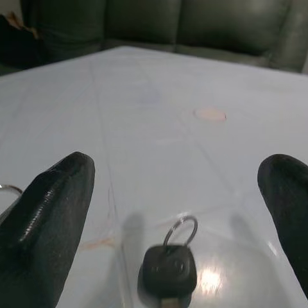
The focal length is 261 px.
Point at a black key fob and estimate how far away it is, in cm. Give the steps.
Pixel: (169, 270)
Edges: (142, 261), (194, 261)
Span in the image = 194 − 142 = 52 px
Actual span ≈ 3.1 cm
Distance from the camera = focal length × actual span / span in the image = 261 × 3.1 / 52 = 15.6 cm
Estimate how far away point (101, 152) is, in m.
0.282
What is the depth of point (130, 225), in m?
0.199
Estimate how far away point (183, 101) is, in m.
0.437
